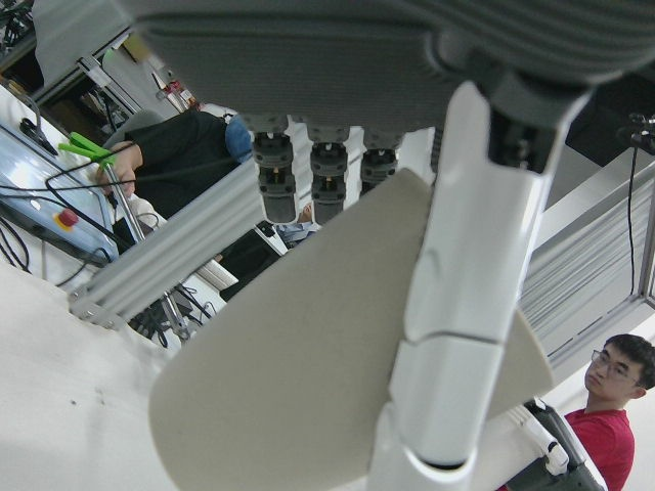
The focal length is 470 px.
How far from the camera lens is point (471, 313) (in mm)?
80

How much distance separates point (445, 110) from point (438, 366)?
0.159ft

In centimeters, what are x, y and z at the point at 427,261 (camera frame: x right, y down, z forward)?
(1.8, 0.3, 8.5)

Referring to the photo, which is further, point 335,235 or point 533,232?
point 335,235

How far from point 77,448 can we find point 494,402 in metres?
0.417

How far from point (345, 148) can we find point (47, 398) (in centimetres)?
37.8

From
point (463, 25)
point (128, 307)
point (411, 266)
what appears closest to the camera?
point (463, 25)

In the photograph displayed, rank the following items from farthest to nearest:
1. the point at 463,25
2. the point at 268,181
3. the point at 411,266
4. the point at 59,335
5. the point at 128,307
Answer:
1. the point at 128,307
2. the point at 59,335
3. the point at 268,181
4. the point at 411,266
5. the point at 463,25

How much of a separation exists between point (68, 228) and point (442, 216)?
806 millimetres

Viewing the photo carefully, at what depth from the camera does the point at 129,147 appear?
137.7 centimetres

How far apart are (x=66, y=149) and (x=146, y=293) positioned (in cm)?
63.9

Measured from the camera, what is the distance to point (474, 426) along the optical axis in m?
0.085

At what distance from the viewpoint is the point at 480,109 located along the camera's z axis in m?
0.074

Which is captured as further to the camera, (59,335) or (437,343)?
(59,335)

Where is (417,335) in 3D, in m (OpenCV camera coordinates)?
(0.016, 0.017, 0.087)

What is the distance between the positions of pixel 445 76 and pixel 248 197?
47.4cm

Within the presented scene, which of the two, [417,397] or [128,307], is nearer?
[417,397]

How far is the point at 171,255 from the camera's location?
549 millimetres

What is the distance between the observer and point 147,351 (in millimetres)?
619

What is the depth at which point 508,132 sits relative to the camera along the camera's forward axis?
0.073 m

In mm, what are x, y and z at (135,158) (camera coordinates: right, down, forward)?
(-573, -253, 1402)

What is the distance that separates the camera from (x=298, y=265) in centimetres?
11.6

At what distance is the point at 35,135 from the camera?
2.950 feet
